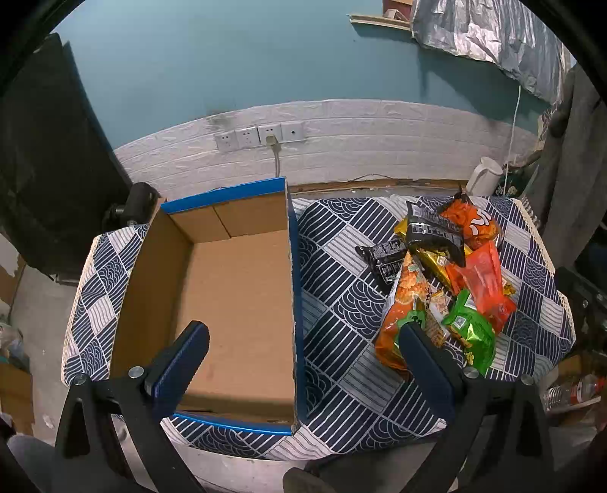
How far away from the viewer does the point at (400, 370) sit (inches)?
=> Approx. 10.0 inches
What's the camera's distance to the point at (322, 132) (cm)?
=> Approx. 78.2 centimetres
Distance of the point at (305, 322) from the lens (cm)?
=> Approx. 31.1 centimetres
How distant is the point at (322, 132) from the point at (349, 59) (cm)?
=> Approx. 30.6 centimetres
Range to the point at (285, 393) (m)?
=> Approx. 0.262 metres
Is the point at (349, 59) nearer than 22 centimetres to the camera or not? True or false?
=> False
